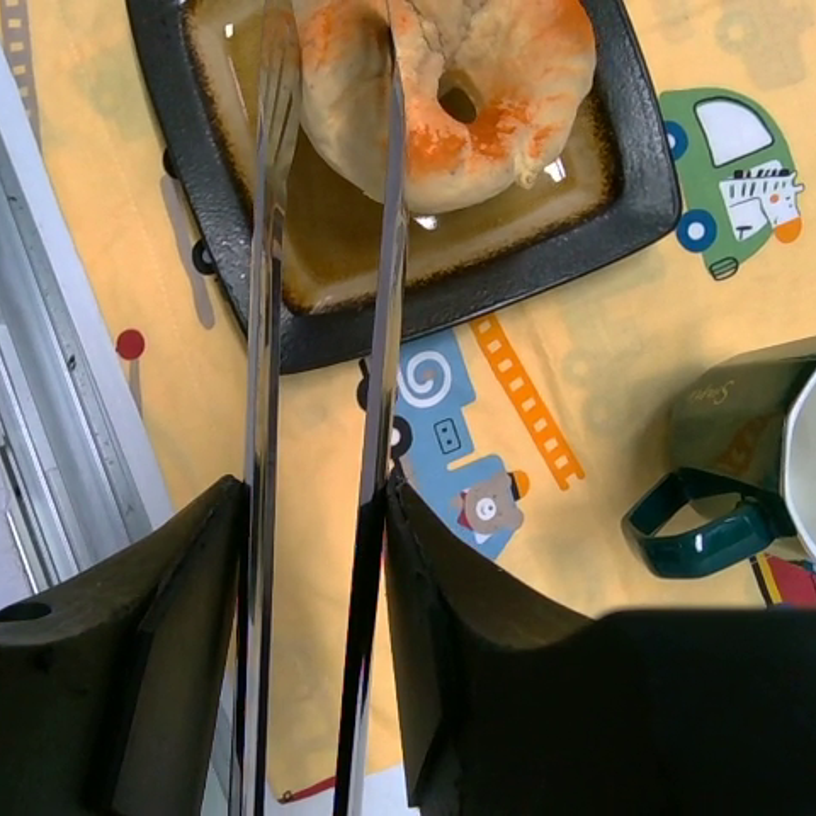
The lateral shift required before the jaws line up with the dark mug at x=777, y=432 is 13.7 cm to the right.
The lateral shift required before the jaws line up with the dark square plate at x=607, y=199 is 11.9 cm to the right.
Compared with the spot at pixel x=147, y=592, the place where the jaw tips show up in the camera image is higher.
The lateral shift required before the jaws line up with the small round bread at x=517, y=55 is 6.3 cm to the right.
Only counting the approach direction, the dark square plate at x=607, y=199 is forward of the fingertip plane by 17.0 cm.
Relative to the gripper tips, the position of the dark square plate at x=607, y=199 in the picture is higher.
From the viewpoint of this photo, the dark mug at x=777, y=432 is 19.8 cm away.
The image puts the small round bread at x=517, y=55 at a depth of 21.8 cm.
